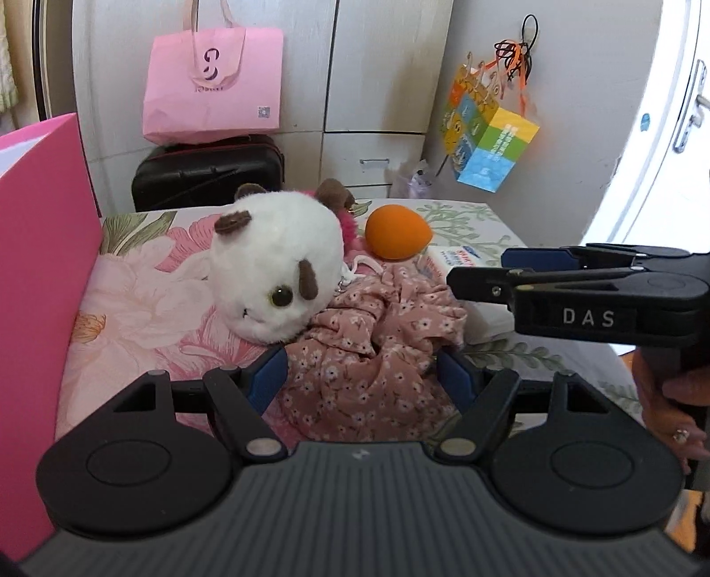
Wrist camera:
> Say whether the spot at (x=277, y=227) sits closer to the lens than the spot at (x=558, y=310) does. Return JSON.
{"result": false}
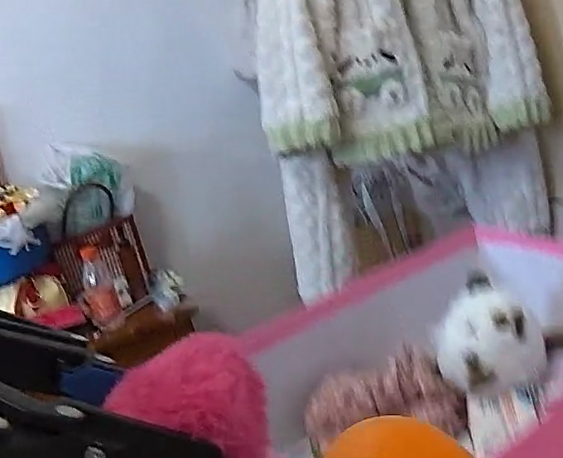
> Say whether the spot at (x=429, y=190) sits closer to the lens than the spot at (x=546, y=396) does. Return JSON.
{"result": false}
